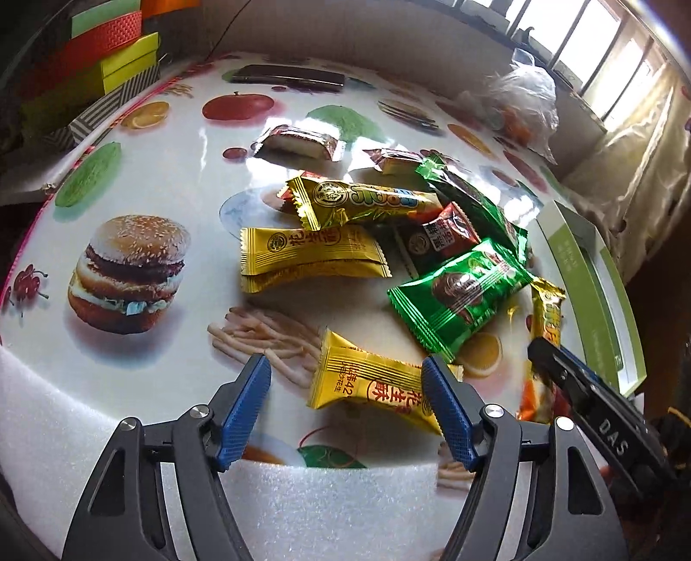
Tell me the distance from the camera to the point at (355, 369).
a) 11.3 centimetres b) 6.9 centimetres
a
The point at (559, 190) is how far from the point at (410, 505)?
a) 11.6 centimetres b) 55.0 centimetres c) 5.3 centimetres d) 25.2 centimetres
b
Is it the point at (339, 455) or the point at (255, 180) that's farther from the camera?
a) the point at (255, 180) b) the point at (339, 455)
a
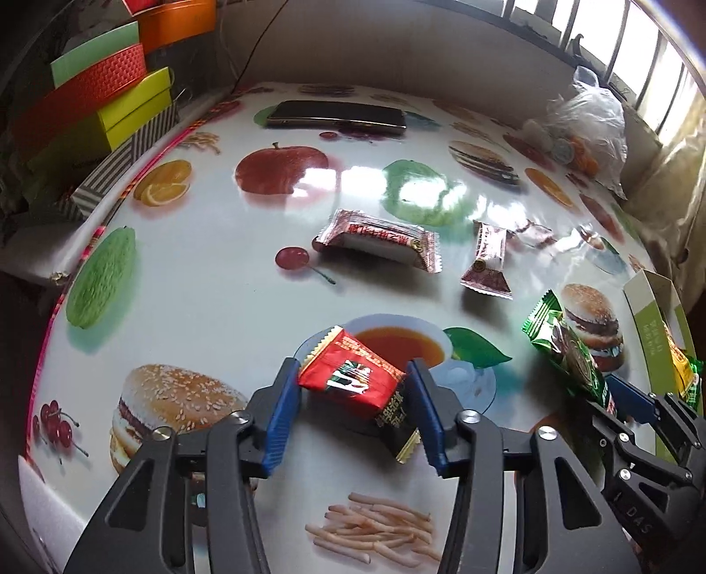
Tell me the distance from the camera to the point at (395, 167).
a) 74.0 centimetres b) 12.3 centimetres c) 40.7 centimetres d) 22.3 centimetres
d
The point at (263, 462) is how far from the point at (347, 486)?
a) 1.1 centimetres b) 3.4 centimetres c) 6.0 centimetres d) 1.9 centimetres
c
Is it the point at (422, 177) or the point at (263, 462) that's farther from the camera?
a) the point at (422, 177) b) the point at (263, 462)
a
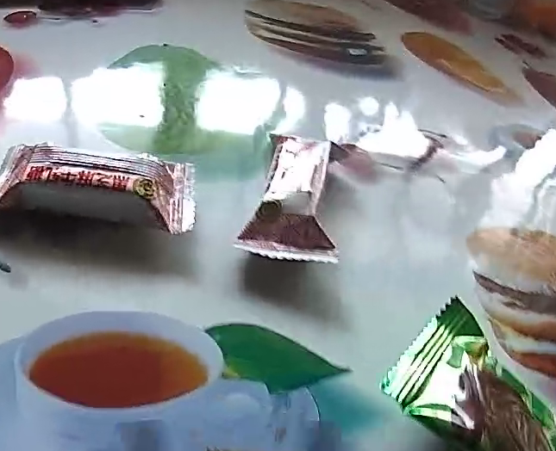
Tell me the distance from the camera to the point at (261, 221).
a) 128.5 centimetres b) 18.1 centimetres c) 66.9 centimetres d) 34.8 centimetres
b
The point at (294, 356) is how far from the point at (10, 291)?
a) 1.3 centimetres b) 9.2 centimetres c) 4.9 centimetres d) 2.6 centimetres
b
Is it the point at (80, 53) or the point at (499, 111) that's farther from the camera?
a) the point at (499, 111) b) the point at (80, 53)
a
